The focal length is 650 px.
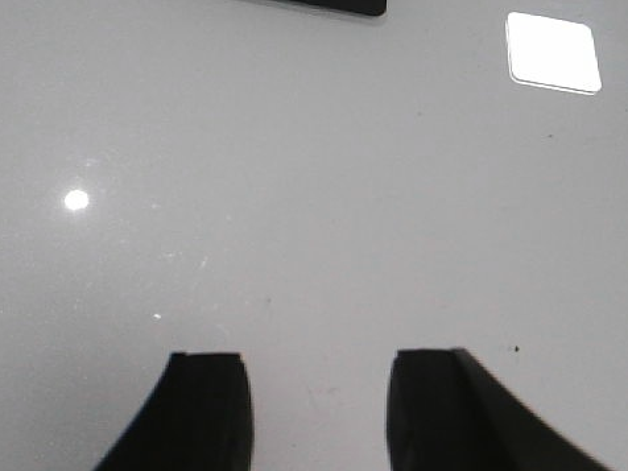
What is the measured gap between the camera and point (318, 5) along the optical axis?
1.656 ft

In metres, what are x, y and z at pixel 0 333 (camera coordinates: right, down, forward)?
(-0.167, 0.052, 0.347)

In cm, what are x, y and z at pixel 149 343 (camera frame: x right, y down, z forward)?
(-9.0, 5.9, 35.7)

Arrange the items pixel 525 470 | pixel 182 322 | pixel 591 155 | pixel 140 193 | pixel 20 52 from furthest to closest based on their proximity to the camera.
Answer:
pixel 591 155 > pixel 20 52 > pixel 140 193 > pixel 182 322 > pixel 525 470

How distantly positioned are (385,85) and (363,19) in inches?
2.66

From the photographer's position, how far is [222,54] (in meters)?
0.466

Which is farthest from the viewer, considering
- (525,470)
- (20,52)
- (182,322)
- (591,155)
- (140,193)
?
(591,155)

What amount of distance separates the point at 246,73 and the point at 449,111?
0.150 meters

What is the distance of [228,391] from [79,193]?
0.328m

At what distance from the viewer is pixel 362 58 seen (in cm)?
48.6

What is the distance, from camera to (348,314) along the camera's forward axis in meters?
0.384

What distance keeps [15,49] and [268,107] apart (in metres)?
0.175

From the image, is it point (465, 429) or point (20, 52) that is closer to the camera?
point (465, 429)

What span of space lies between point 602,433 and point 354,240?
0.178 m

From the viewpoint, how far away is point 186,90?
17.55 inches

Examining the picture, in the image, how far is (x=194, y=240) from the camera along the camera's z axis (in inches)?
15.40

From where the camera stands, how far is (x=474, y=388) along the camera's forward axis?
95 millimetres

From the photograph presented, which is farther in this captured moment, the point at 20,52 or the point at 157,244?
the point at 20,52

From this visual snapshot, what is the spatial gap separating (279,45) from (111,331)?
0.802 ft

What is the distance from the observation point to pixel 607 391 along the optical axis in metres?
0.386

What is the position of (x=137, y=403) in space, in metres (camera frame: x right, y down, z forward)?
(-0.092, 0.088, 0.341)

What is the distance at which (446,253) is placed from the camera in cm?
41.4
